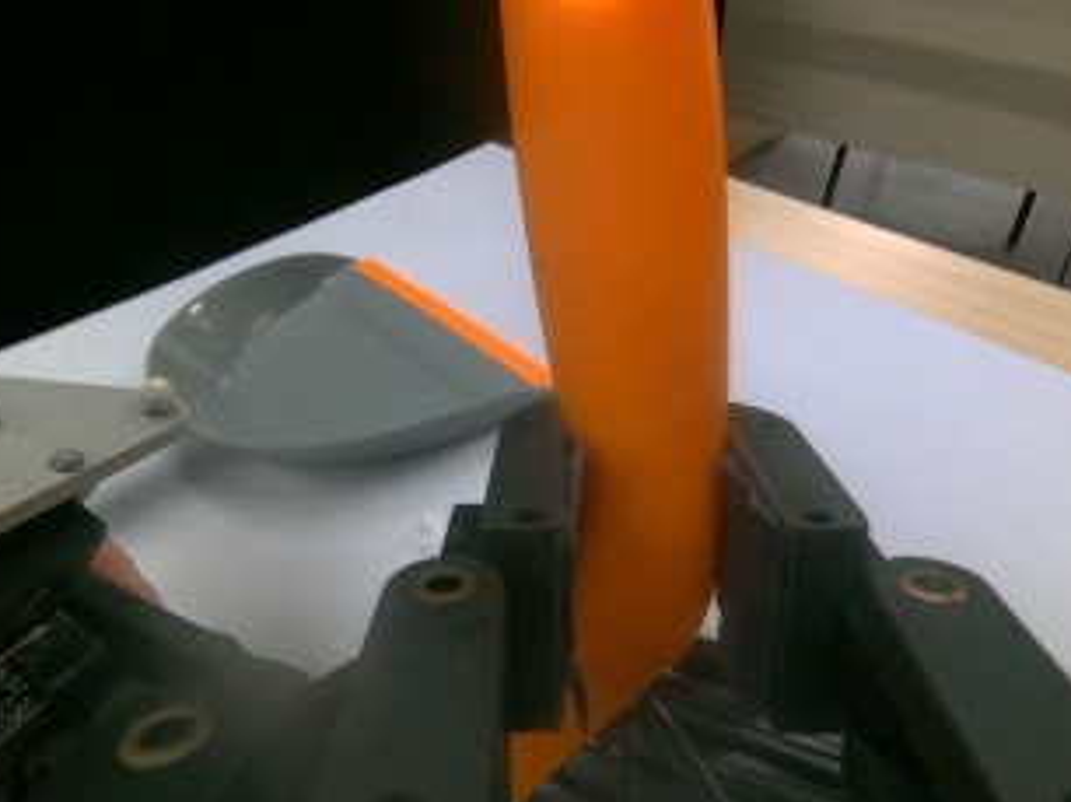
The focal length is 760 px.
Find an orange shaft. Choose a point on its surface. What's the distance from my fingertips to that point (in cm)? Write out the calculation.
Where the fingertips would meet: at (632, 477), depth: about 11.2 cm
Orange shaft: at (614, 61), depth: about 8.1 cm
Forward = object depth - fingertip depth = 8.1 - 11.2 = -3.1 cm
Right of the fingertips: about -0.4 cm
Down from the fingertips: about -4.7 cm
Straight-line distance = sqrt(forward^2 + right^2 + down^2) = sqrt((-3.1)^2 + (-0.4)^2 + (-4.7)^2) = 5.6 cm
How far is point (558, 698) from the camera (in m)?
0.078
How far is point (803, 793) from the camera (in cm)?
21.6
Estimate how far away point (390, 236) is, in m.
0.485
